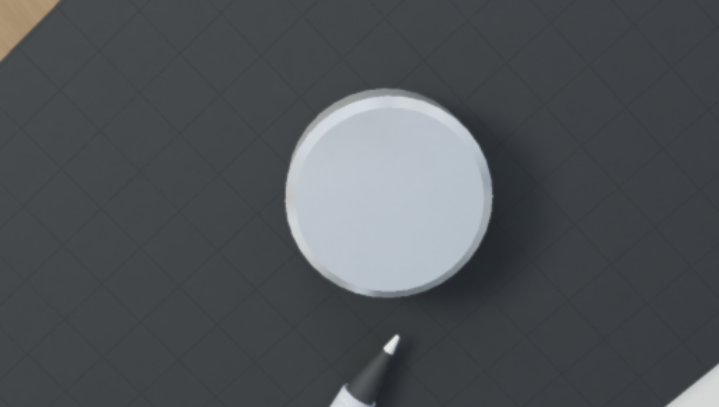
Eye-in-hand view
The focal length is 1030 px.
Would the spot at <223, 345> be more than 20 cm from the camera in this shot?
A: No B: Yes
B
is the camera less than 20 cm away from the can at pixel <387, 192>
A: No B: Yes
A
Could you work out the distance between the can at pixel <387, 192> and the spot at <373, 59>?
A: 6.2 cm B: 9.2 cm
A
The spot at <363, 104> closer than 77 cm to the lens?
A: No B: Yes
B
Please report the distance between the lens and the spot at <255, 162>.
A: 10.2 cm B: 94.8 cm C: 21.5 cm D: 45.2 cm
D
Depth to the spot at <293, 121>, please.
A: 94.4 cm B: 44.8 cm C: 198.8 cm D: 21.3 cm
B
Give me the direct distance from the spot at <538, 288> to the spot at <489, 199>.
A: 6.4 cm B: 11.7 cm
A
